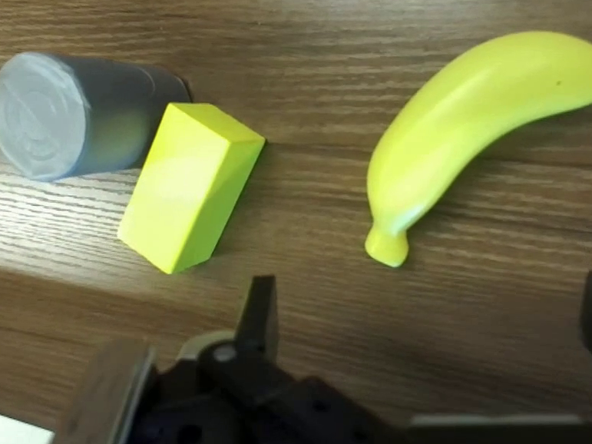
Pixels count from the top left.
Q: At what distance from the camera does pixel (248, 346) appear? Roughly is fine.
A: 121 millimeters
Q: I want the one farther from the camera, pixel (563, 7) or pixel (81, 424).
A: Pixel (563, 7)
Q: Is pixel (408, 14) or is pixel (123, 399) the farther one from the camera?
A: Pixel (408, 14)
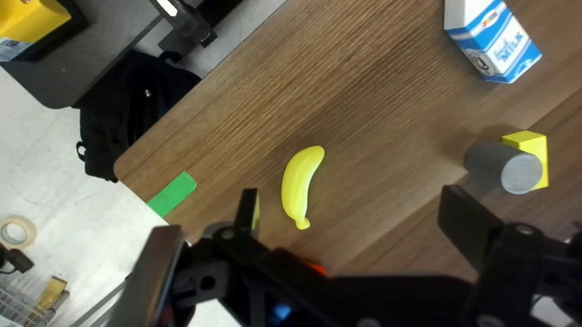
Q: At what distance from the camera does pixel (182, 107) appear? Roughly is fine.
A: 357 millimeters
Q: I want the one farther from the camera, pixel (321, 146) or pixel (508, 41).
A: Pixel (321, 146)
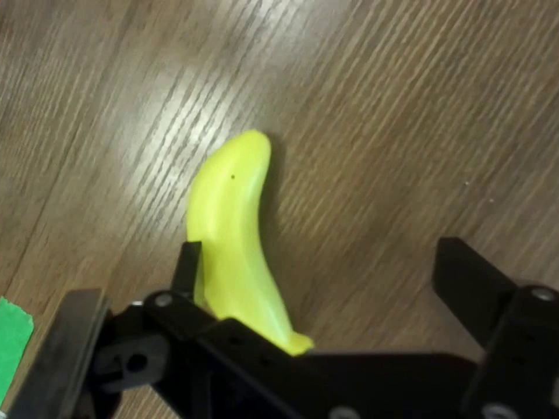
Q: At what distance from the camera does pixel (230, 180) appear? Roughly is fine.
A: 172 millimeters
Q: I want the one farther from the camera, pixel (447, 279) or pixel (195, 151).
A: Pixel (195, 151)
